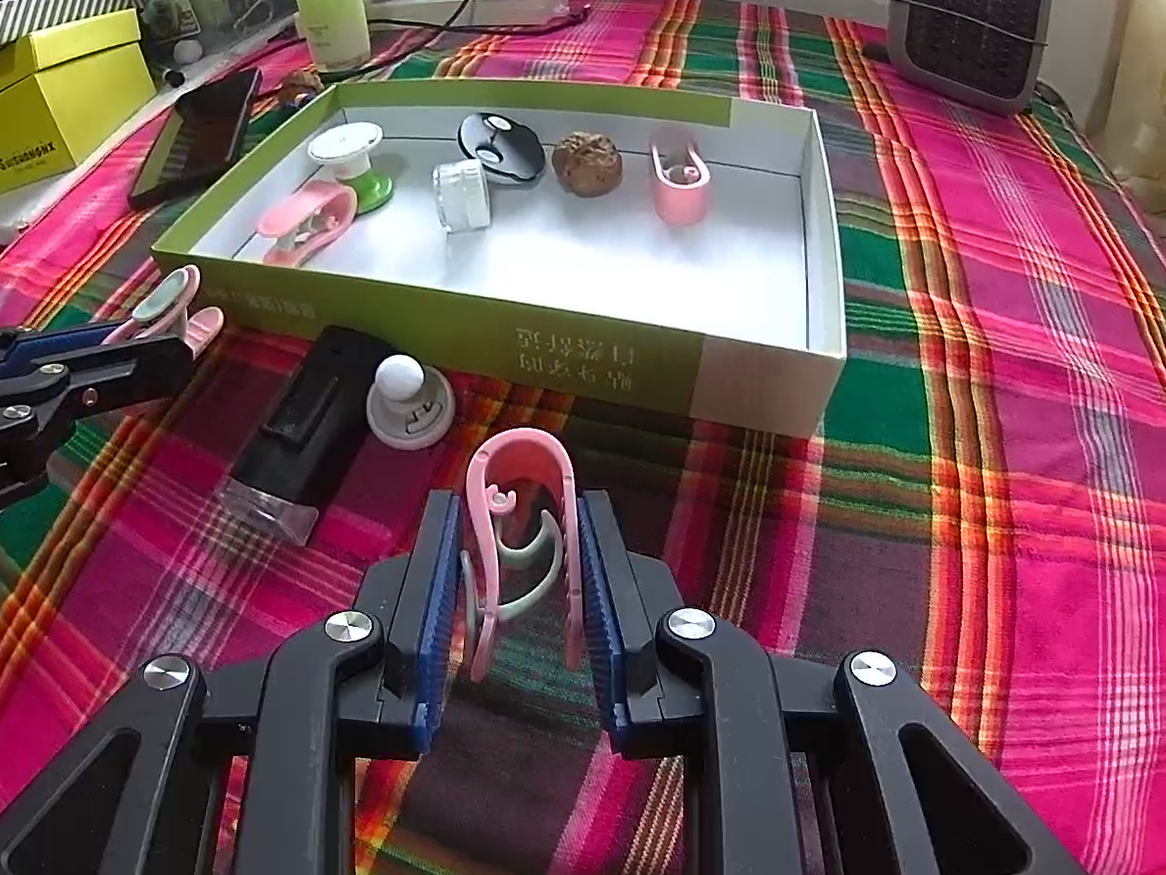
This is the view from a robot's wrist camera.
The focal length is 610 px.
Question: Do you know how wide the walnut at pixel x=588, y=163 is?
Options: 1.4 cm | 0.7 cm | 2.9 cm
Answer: 2.9 cm

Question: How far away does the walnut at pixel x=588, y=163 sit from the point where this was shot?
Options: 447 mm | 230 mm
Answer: 230 mm

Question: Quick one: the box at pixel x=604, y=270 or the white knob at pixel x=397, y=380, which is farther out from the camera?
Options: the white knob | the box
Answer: the box

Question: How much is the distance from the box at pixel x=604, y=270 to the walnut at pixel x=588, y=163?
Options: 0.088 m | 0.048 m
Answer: 0.048 m

